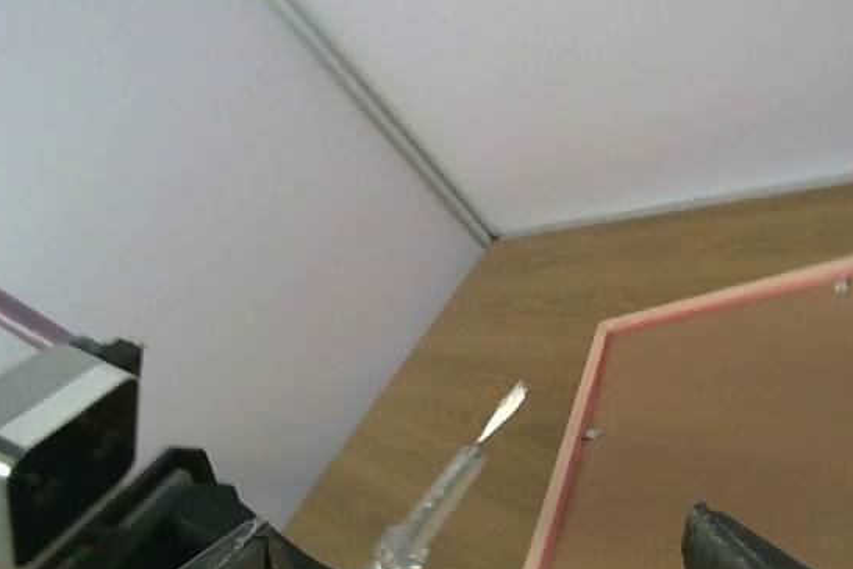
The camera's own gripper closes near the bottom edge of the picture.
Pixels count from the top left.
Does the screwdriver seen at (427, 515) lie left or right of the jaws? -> left
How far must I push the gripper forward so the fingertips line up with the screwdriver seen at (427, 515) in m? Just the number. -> 0.047
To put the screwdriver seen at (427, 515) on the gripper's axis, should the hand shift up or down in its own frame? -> down
